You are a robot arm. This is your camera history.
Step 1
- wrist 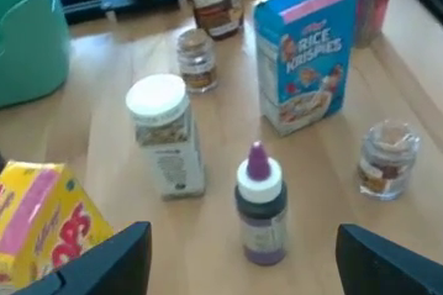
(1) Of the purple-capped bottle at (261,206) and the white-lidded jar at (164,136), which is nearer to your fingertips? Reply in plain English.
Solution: Between the purple-capped bottle at (261,206) and the white-lidded jar at (164,136), my fingertips are closest to the purple-capped bottle.
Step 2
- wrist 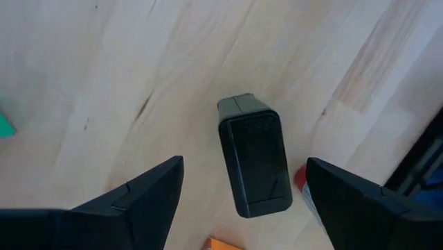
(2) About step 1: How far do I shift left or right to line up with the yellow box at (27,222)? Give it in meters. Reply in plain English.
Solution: The lateral offset of the yellow box at (27,222) from the gripper fingertips is 0.11 metres left.
